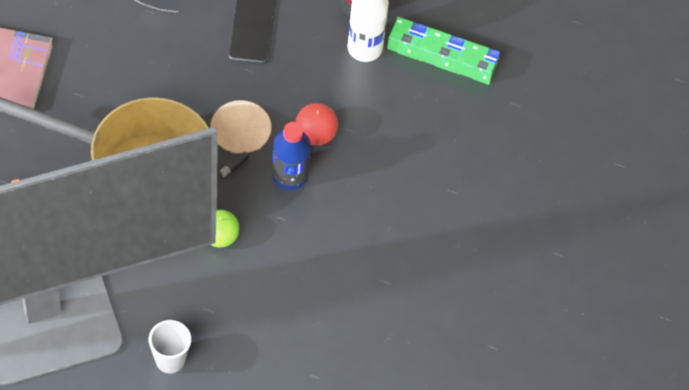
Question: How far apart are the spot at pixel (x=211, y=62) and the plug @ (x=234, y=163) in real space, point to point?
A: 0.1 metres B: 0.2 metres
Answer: B

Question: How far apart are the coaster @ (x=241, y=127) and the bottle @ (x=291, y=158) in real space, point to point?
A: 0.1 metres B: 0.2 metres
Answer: B

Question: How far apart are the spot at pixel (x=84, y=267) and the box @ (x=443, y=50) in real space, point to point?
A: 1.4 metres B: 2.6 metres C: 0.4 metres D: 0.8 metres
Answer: D

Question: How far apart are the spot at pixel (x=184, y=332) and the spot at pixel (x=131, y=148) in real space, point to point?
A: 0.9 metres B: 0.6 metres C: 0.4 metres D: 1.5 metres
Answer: C

